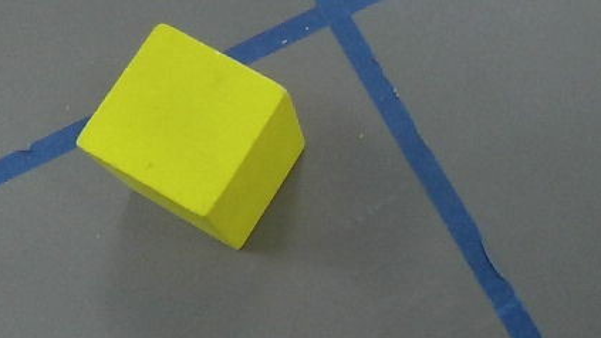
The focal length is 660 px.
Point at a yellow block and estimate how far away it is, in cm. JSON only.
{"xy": [192, 135], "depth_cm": 20.5}
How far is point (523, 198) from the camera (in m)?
0.25
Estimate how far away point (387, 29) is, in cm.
26.6
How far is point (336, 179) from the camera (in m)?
0.25
